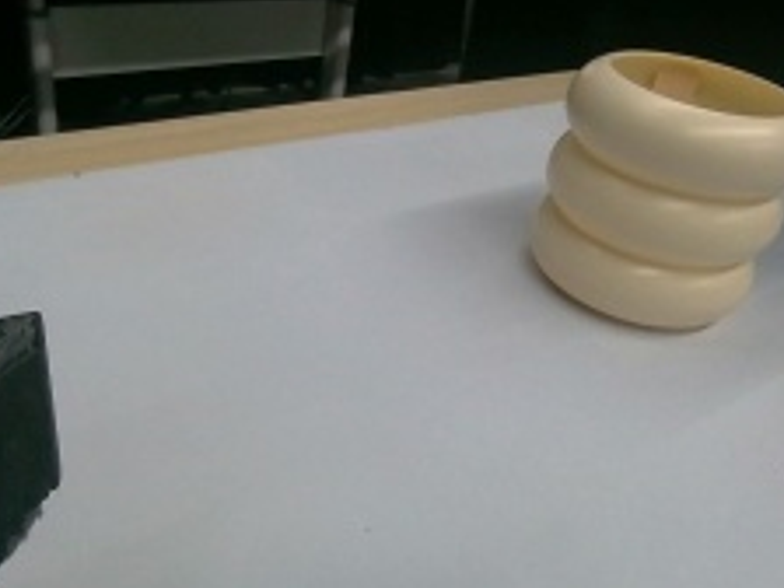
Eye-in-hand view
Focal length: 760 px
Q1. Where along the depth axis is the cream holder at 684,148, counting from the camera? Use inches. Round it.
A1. The range from the camera to the cream holder at 684,148 is 11 inches.

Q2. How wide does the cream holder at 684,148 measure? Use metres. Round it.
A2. From the image, the width of the cream holder at 684,148 is estimated at 0.10 metres.

